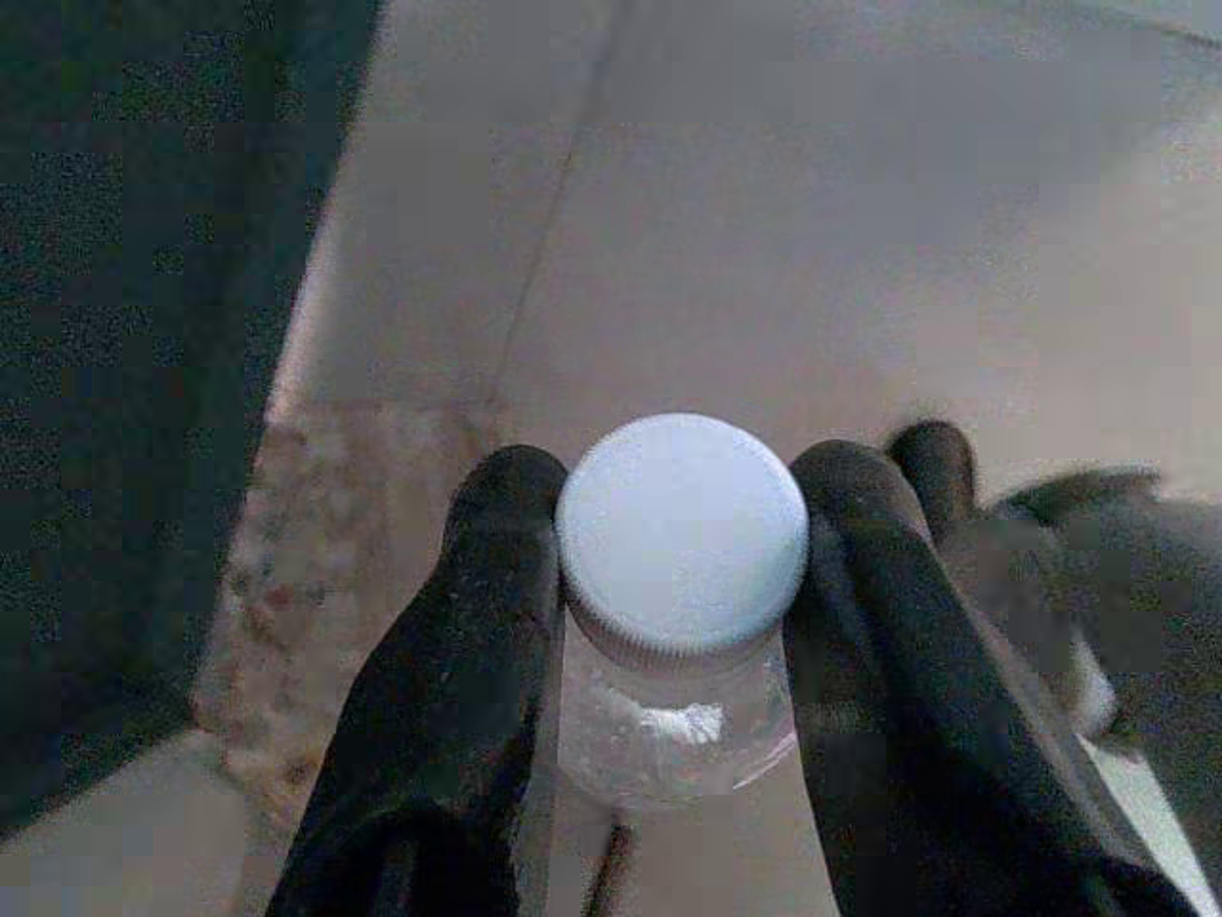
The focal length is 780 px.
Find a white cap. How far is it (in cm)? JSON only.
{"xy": [680, 528], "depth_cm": 8.5}
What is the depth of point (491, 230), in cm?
67.7
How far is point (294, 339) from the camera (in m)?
0.721
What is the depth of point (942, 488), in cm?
59.4
